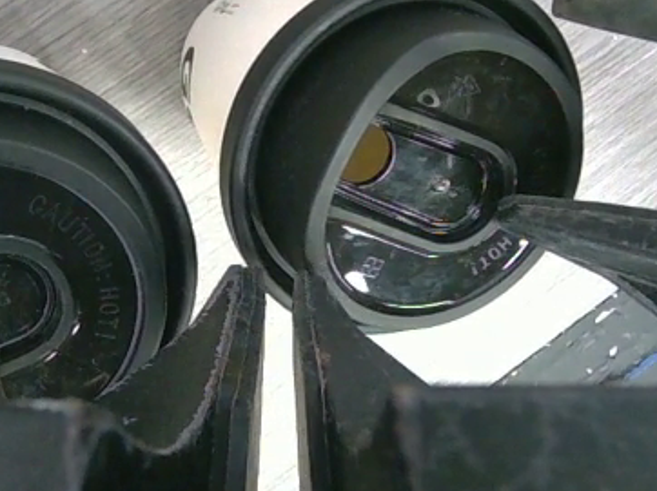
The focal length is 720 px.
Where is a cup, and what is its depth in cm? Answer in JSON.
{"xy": [372, 109], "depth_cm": 13.3}
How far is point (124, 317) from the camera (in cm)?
14.2
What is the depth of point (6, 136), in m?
0.12
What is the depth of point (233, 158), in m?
0.15
